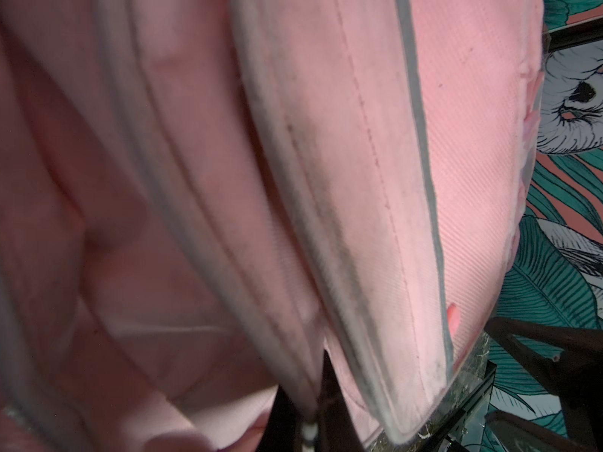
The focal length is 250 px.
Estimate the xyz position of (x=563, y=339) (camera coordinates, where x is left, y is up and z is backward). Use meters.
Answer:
(-0.177, -0.071, -0.169)

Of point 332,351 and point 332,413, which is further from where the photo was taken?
point 332,351

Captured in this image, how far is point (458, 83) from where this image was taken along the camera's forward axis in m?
0.091

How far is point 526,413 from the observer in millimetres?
597

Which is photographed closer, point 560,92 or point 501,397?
point 560,92

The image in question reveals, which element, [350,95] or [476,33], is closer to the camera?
[350,95]

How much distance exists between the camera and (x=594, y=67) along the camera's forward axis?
50.5 cm

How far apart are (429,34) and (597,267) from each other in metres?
0.716

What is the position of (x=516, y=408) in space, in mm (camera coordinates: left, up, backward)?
(-522, -412, -612)

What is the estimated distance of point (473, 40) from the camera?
92 mm

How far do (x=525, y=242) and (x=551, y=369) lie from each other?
1.751 feet

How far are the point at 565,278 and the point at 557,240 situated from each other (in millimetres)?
78

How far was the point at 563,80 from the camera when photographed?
0.541m

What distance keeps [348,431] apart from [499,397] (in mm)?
837

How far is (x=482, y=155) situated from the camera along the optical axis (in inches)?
4.36

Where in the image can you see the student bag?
(343,196)

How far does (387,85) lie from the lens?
6.1 centimetres

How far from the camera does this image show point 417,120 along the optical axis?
0.226ft
